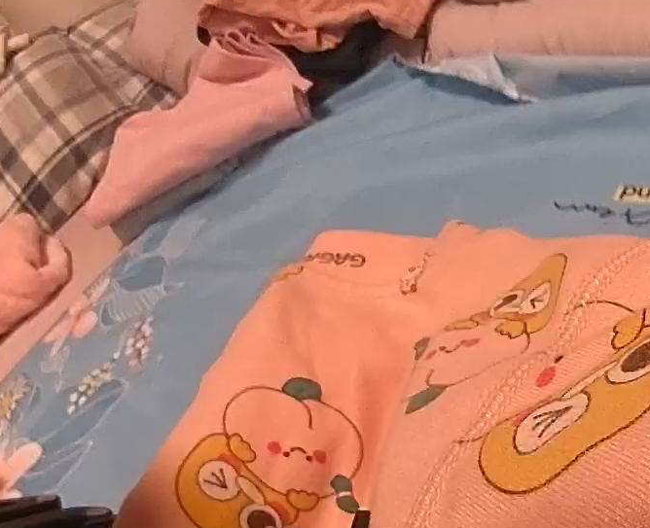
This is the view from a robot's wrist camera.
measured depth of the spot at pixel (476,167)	40 centimetres
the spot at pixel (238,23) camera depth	62 centimetres
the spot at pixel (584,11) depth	42 centimetres
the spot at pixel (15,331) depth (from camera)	60 centimetres
